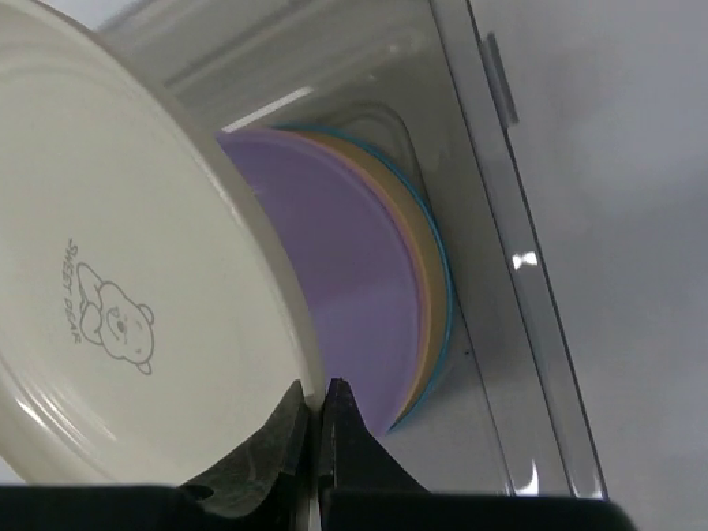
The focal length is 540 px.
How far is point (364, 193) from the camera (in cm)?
26.3
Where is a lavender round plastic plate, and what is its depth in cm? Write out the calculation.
Location: (344, 242)
Opposite edges: (285, 132), (406, 398)
Span in pixels = sqrt((406 - 285)**2 + (398 - 132)**2) = 292 px
True span ~ 15.2 cm
Distance from the camera = focal length * true span / span in pixels = 540 * 15.2 / 292 = 28.1 cm
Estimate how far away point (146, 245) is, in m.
0.160
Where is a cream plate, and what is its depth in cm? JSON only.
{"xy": [94, 280], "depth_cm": 18.2}
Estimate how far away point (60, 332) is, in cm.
20.1
